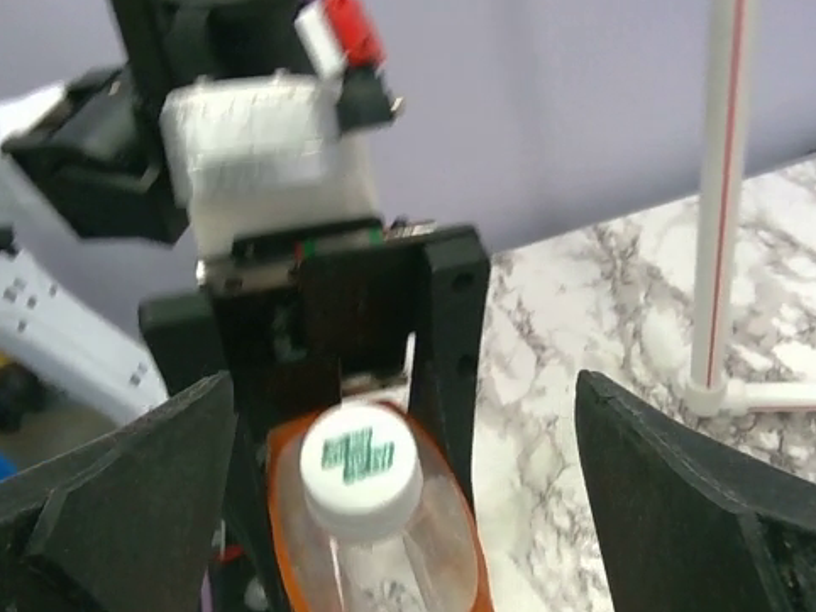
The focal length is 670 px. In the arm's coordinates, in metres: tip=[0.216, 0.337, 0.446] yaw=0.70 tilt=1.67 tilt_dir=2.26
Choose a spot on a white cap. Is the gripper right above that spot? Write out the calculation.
White cap: at (361, 470)
Spot straight below the gripper: (429, 454)
Offset right in the picture ≈ -0.017 m
Offset up in the picture ≈ -0.006 m
Picture right, in the arm's axes = (cos(yaw), sin(yaw)) = (cos(0.70), sin(0.70)) = (0.765, 0.644)
Picture up, in the arm's axes = (-sin(yaw), cos(yaw)) = (-0.644, 0.765)
Move = offset right * picture right + offset up * picture up = -0.017 * (0.765, 0.644) + (-0.006) * (-0.644, 0.765) = (-0.009, -0.016) m
Goal = tip + move = (0.216, 0.337) + (-0.009, -0.016) = (0.207, 0.321) m
Length of the move = sqrt((-0.009)^2 + (-0.016)^2) = 0.018 m
Lined up (within 0.02 m)? 0.018 < 0.02, so yes
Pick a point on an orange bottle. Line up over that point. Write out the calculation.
Orange bottle: at (380, 555)
Spot straight below the gripper: (429, 454)
Offset right in the picture ≈ -0.022 m
Offset up in the picture ≈ -0.010 m
Picture right, in the arm's axes = (cos(yaw), sin(yaw)) = (cos(0.70), sin(0.70)) = (0.765, 0.644)
Picture up, in the arm's axes = (-sin(yaw), cos(yaw)) = (-0.644, 0.765)
Move = offset right * picture right + offset up * picture up = -0.022 * (0.765, 0.644) + (-0.010) * (-0.644, 0.765) = (-0.010, -0.022) m
Goal = tip + move = (0.216, 0.337) + (-0.010, -0.022) = (0.206, 0.315) m
Length of the move = sqrt((-0.010)^2 + (-0.022)^2) = 0.024 m
Lined up before moving (within 0.02 m)? 0.024 >= 0.02, so no
